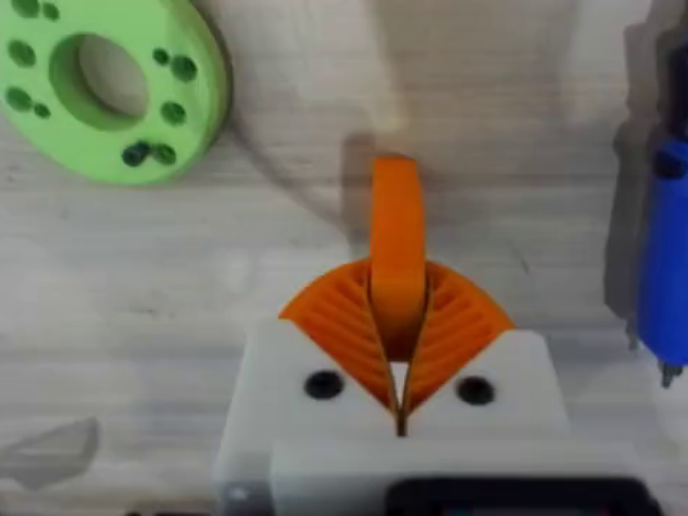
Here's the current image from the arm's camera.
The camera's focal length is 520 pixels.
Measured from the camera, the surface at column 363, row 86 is 0.22 m away.
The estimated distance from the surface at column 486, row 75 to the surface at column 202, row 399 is 0.25 m.
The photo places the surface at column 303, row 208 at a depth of 0.25 m.
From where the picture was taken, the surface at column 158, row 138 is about 0.22 m away.
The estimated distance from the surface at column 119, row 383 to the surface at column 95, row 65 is 0.19 m.
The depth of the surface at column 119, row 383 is 0.33 m.
